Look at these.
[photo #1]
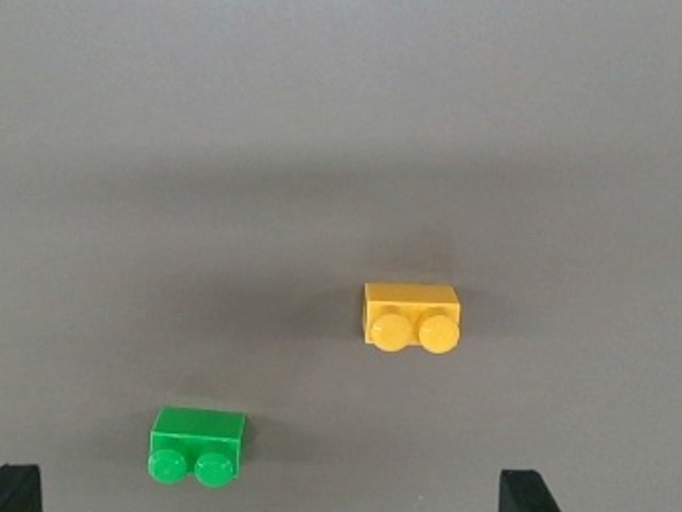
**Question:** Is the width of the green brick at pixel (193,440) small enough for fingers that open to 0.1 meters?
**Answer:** Yes

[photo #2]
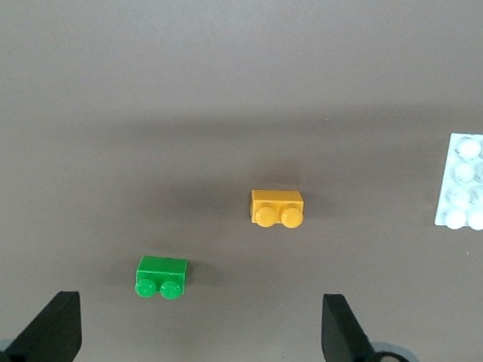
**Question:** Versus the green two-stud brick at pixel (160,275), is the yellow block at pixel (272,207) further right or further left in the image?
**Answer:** Right

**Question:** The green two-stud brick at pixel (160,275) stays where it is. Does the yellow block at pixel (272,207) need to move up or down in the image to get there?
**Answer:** Down

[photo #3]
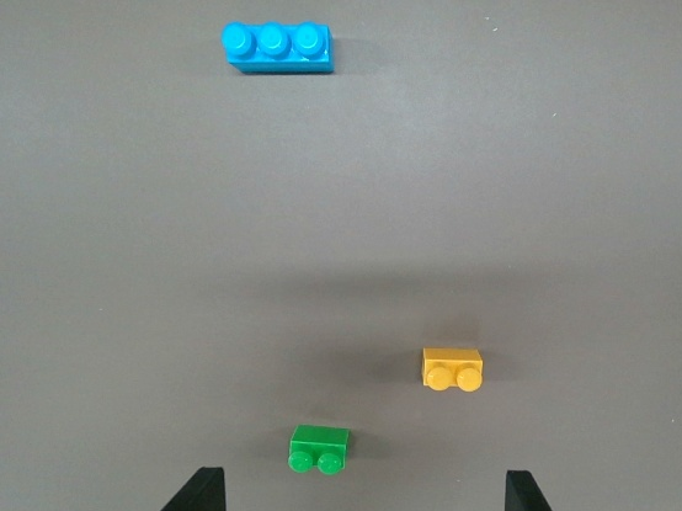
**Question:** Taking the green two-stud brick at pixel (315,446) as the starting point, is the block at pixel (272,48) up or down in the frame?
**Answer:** Up

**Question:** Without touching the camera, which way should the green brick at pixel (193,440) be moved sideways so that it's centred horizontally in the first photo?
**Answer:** Right

